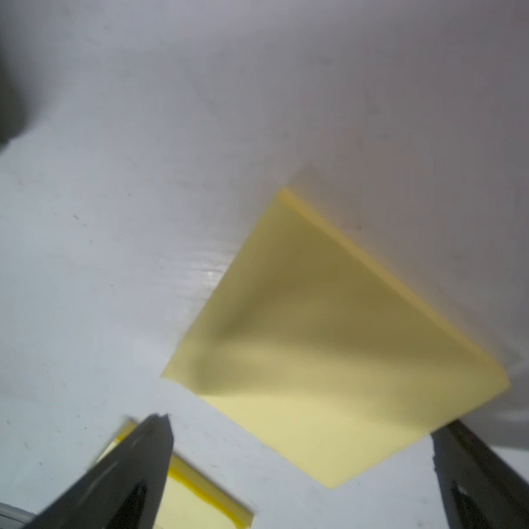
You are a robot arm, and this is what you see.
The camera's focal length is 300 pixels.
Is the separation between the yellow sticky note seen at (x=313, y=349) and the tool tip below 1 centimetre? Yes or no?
No

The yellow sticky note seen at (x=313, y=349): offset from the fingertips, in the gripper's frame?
Right by 0.2 inches; up by 1.0 inches; forward by 0.3 inches

